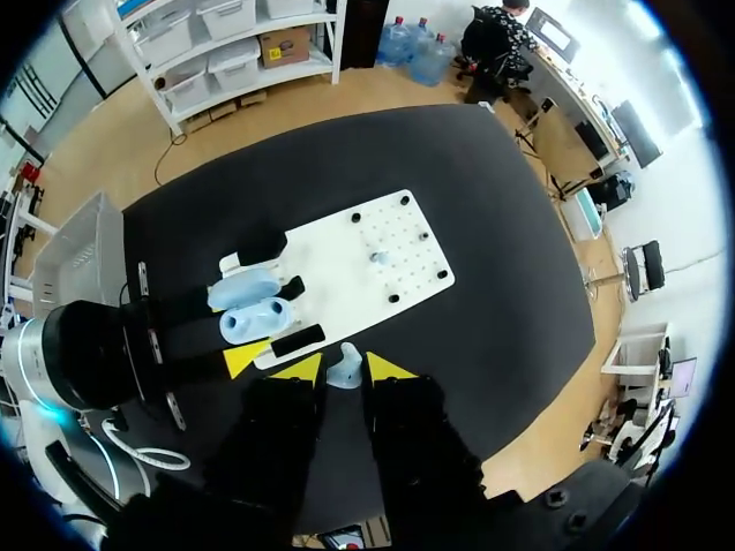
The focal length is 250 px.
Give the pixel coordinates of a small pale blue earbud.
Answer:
(344, 371)

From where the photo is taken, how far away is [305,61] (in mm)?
1131

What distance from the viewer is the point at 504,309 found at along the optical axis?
13.90 inches

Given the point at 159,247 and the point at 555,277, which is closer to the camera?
the point at 159,247

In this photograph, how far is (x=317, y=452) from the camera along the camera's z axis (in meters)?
0.270

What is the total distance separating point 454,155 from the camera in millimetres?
395

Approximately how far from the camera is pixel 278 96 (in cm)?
121.5

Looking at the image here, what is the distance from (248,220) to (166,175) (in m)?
1.353

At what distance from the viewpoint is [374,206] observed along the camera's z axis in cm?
34.0

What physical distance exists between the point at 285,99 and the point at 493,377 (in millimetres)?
1735

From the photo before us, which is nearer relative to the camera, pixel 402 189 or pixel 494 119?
pixel 402 189

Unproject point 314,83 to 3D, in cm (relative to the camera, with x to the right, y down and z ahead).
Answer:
(-34.6, -133.1, 127.5)

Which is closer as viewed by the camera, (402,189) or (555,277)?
(402,189)

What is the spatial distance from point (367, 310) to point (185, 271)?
26.8cm

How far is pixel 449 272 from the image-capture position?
34.2 cm

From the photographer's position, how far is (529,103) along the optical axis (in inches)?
65.48

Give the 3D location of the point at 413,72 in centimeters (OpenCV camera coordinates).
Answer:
(38.2, -154.1, 135.3)

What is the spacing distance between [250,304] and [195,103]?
5.416 ft
